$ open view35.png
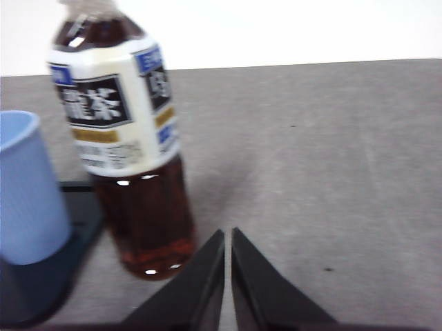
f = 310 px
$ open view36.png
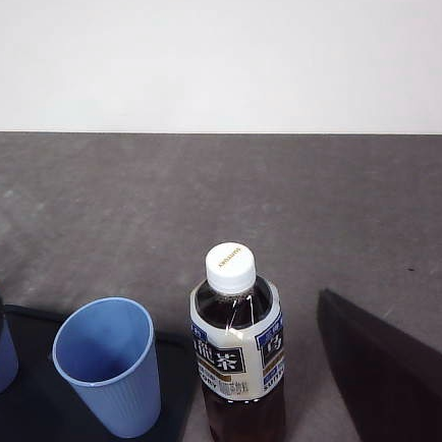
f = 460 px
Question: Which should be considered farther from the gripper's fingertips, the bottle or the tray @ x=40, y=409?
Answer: the tray

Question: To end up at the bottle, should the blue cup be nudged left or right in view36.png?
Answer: right

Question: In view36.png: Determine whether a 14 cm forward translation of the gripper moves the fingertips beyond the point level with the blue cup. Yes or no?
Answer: no

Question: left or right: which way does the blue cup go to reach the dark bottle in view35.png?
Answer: right

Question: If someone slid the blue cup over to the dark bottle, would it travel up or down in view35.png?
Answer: up

